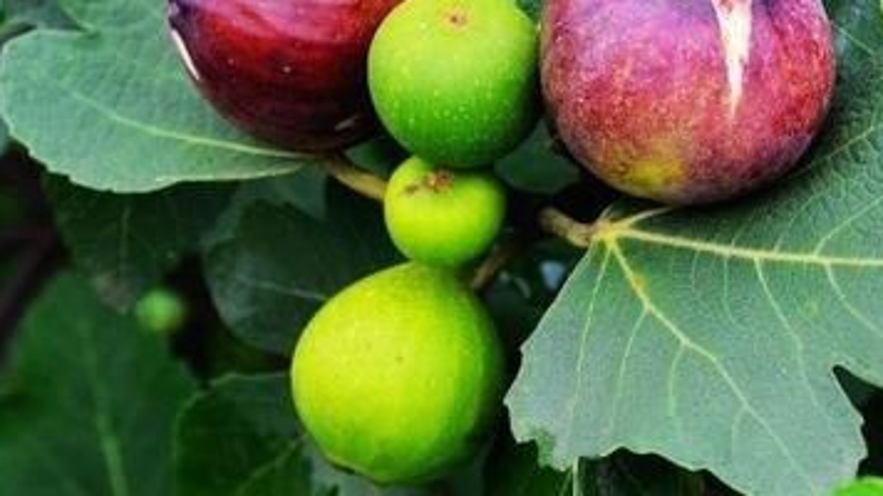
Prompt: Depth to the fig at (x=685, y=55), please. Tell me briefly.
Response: 42.1 cm, roughly.

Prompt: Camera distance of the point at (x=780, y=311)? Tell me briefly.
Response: The camera is 43.1 cm from the point at (x=780, y=311).

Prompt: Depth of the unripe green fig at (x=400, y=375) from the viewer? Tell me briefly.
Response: Depth: 44.2 cm.

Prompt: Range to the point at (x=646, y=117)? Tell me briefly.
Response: It's 42.5 cm away.

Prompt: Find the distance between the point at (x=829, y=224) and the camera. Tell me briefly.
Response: Approximately 43.2 cm.

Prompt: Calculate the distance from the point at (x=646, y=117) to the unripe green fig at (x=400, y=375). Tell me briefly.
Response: About 5.7 cm, straight-line.

